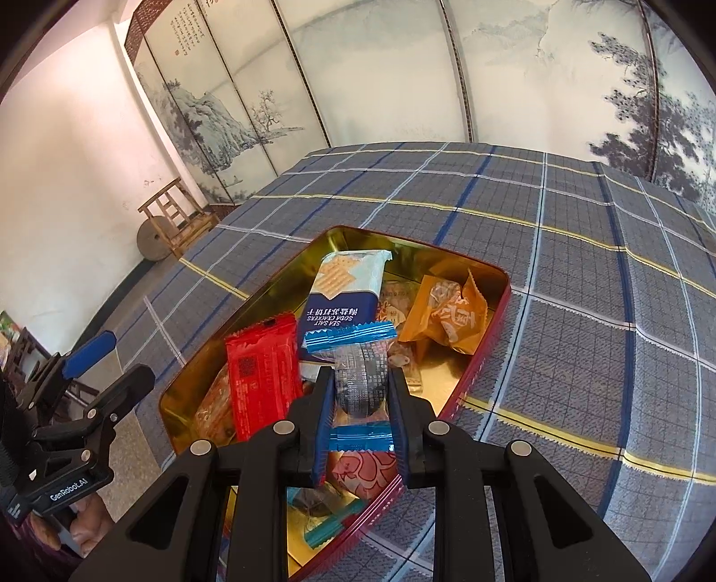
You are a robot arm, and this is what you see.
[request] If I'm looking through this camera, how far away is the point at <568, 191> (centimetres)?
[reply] 28.6 centimetres
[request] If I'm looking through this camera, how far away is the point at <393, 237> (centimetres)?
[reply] 22.4 centimetres
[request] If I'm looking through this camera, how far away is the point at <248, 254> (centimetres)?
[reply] 38.1 centimetres
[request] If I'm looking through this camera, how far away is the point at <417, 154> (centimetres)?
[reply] 47.7 centimetres
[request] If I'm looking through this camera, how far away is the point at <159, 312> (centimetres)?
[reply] 36.3 centimetres
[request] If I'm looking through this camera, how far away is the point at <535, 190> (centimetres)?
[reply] 30.5 centimetres
